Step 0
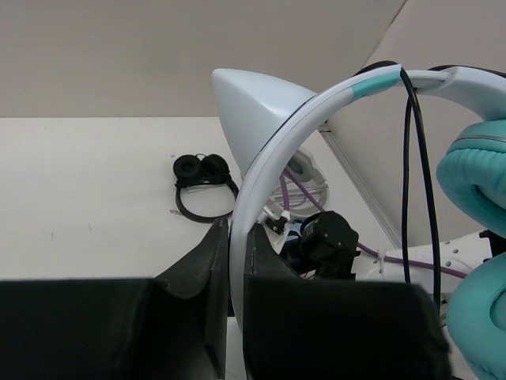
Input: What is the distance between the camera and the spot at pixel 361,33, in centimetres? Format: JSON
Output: {"value_cm": 84.6}
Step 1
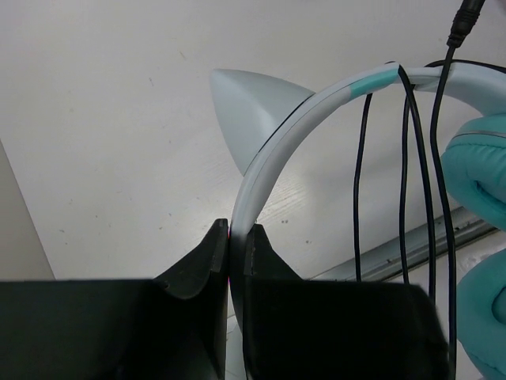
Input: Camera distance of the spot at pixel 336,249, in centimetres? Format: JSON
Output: {"value_cm": 41.2}
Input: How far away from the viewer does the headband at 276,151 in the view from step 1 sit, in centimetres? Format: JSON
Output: {"value_cm": 12.5}
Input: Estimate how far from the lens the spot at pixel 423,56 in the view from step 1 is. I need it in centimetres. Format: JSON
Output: {"value_cm": 39.5}
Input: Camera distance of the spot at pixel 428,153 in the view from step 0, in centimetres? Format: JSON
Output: {"value_cm": 81.4}
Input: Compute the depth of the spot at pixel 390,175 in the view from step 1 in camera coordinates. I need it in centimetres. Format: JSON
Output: {"value_cm": 39.9}
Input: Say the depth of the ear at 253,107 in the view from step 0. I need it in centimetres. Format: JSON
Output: {"value_cm": 13.2}
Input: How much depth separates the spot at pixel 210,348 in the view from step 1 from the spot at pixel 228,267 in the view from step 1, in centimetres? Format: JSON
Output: {"value_cm": 4.0}
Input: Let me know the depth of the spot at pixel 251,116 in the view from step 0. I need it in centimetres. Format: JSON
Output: {"value_cm": 13.3}
